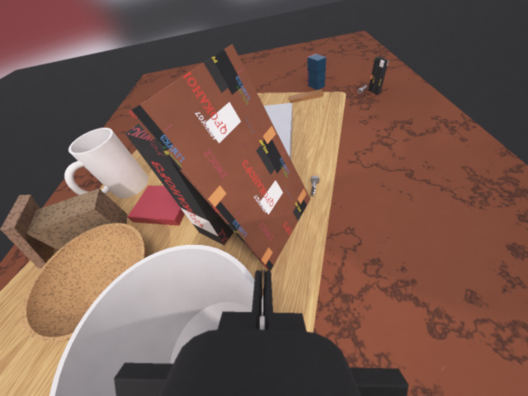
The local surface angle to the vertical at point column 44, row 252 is 22°.
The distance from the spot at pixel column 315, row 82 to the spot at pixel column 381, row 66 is 141mm.
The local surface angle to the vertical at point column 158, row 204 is 90°.
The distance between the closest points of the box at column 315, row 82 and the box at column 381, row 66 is 100mm.
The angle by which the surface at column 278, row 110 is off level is 0°.
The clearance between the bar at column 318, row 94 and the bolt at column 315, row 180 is 256mm.
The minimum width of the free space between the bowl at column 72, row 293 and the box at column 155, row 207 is 34mm.
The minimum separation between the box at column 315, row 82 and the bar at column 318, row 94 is 15mm.
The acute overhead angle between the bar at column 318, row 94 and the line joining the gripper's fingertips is 7°.
